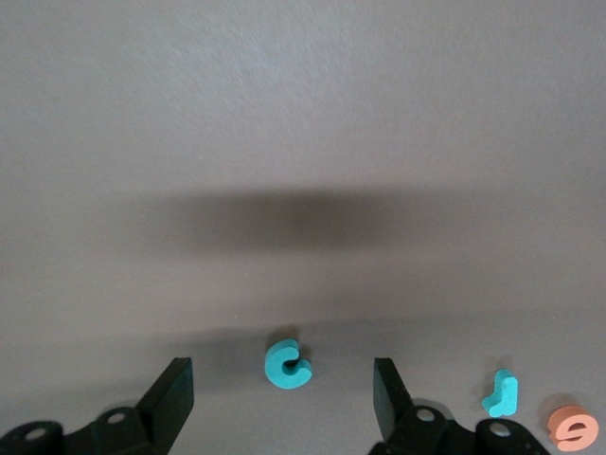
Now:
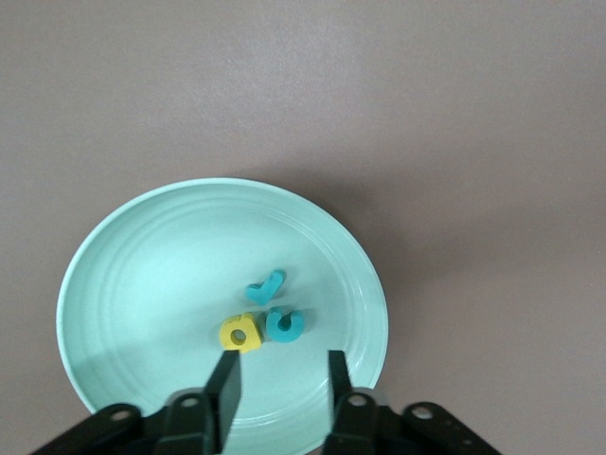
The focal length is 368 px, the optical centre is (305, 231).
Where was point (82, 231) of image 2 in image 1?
out of view
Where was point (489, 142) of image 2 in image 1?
[74, 73]
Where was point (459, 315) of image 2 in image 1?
[38, 314]
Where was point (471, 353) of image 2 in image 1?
[57, 371]
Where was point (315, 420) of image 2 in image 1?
out of view
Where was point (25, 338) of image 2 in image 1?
out of view
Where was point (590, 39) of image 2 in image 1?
out of view
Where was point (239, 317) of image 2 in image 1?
out of view
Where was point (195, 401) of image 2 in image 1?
on the gripper
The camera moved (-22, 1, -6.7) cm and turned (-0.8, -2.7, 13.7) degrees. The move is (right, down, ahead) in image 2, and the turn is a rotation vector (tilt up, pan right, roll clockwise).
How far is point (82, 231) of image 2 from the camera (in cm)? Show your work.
Match in image 1: out of view, so can't triangulate
Depth by eye ≈ 22.6 cm
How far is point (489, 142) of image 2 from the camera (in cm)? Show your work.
Match in image 1: (74, 73)
Lens distortion: small
With the camera's turn undone = (74, 73) rotated by (0.8, 2.7, -13.7) degrees = (66, 128)
Parallax in x = 66 − 489 = -423 px
Pixels from centre = 66 − 305 = -239 px
Depth = (focal length × move right − pixels from centre × move ahead) / parallax = (368 × (-22) − (-239) × (-6.7)) / (-423) = (-8096 − 1601.3) / (-423) = -9697.3 / (-423) = 22.9 cm
